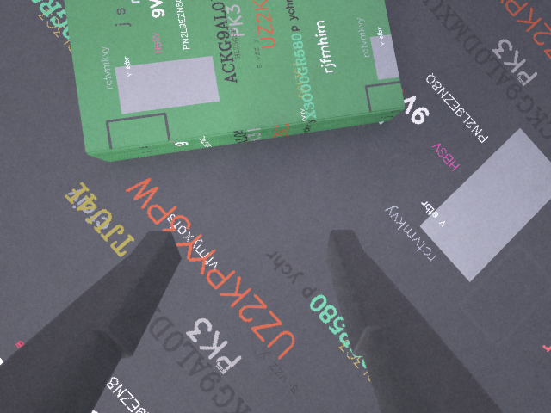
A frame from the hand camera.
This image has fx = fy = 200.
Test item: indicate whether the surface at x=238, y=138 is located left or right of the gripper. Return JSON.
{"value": "left"}
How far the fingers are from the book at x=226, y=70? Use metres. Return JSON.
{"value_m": 0.102}
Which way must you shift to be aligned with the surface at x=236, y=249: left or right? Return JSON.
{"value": "left"}
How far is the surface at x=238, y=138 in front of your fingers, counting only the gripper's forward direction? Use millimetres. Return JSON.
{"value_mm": 64}
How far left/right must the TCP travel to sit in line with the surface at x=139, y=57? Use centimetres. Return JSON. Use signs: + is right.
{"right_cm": -6.7}
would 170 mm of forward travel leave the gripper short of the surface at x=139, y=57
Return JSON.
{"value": false}
